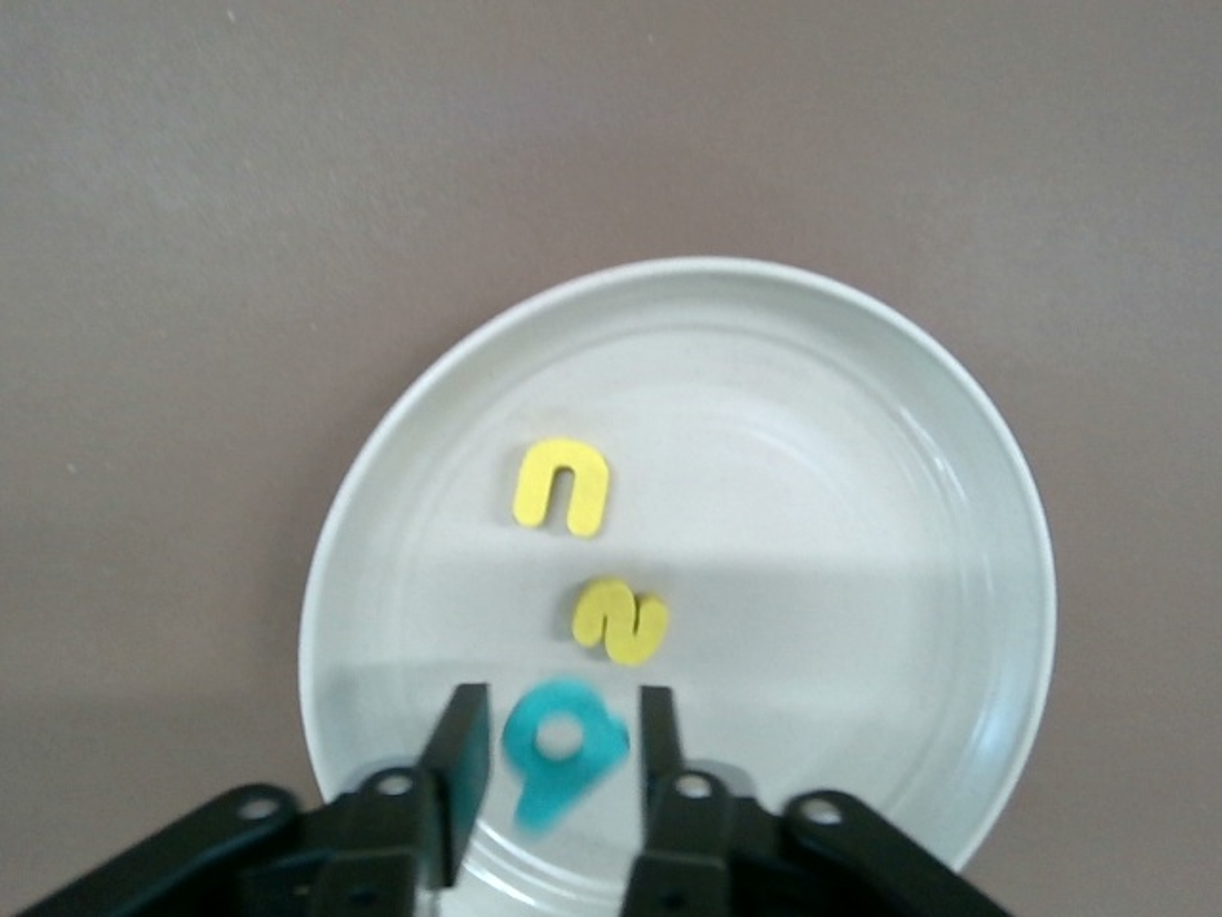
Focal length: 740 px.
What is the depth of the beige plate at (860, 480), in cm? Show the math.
True size: about 19.2 cm
Edges: (303, 635), (1048, 530)
Size in the image = sqrt((1048 - 303)^2 + (635 - 530)^2) = 752 px
Distance from the camera = focal length * true size / size in the image = 740 * 19.2 / 752 = 18.9 cm
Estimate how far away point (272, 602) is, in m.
0.192
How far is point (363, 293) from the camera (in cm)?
18.9
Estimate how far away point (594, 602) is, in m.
0.195
